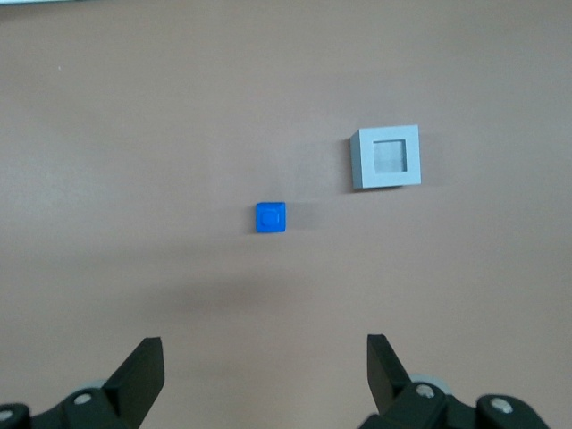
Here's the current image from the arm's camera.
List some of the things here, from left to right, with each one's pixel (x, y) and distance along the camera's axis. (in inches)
- blue cube: [270, 216], 20.9 in
- light blue square block: [382, 156], 21.1 in

